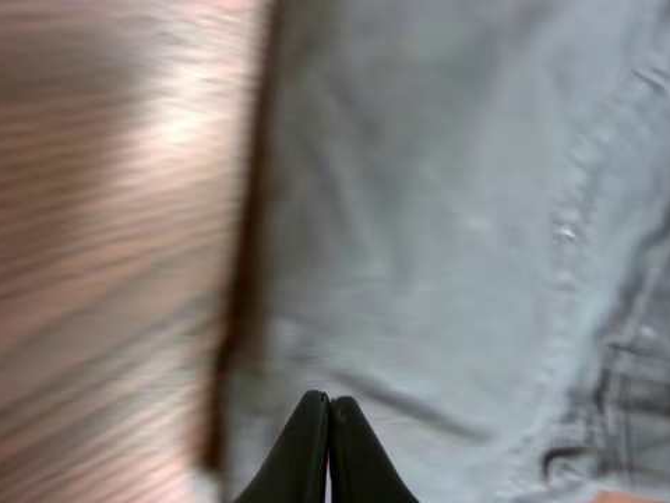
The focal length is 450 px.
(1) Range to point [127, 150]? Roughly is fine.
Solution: Along the camera's viewing axis, point [127, 150] is 6 in out.
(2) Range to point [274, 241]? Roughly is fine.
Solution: Along the camera's viewing axis, point [274, 241] is 7 in out.
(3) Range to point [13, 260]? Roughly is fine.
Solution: Along the camera's viewing axis, point [13, 260] is 6 in out.
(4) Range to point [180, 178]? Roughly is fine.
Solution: Along the camera's viewing axis, point [180, 178] is 6 in out.
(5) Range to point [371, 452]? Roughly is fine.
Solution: Along the camera's viewing axis, point [371, 452] is 3 in out.
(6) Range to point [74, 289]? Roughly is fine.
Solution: Along the camera's viewing axis, point [74, 289] is 6 in out.
